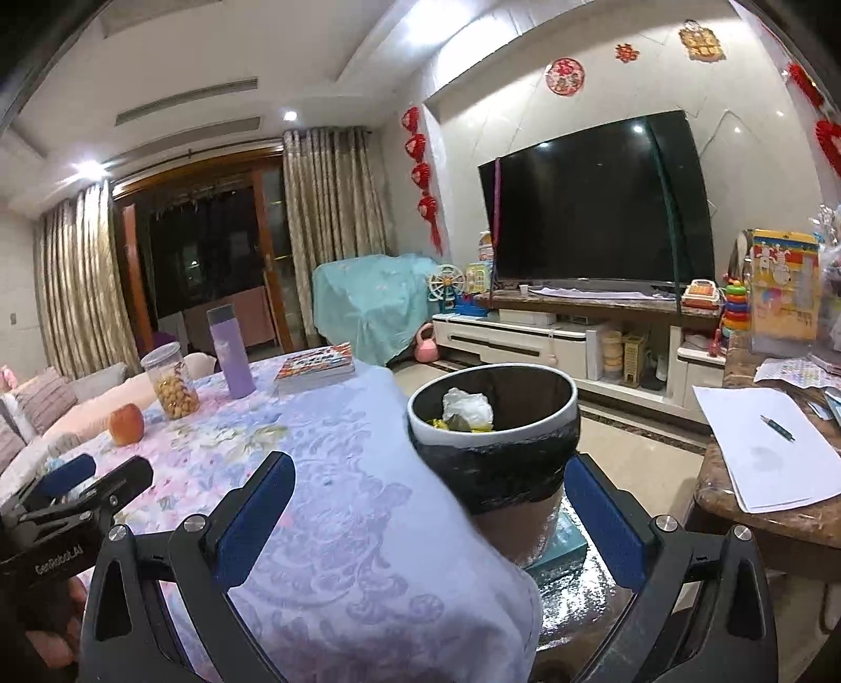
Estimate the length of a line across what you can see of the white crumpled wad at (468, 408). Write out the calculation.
Actual size ≈ 6.7 cm
Opposite edges: (442, 403), (492, 414)
Size in the image = √((492 - 442)² + (414 - 403)²) = 51 px
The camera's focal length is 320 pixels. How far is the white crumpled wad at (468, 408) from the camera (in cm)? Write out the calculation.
Distance from the camera = focal length × actual size / size in the image = 320 × 6.7 / 51 = 42.0 cm
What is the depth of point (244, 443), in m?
0.380
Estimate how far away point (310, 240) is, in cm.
249.5
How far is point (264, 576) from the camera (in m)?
0.179
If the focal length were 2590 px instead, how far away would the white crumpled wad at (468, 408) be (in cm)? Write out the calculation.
Distance from the camera = focal length × actual size / size in the image = 2590 × 6.7 / 51 = 340.3 cm
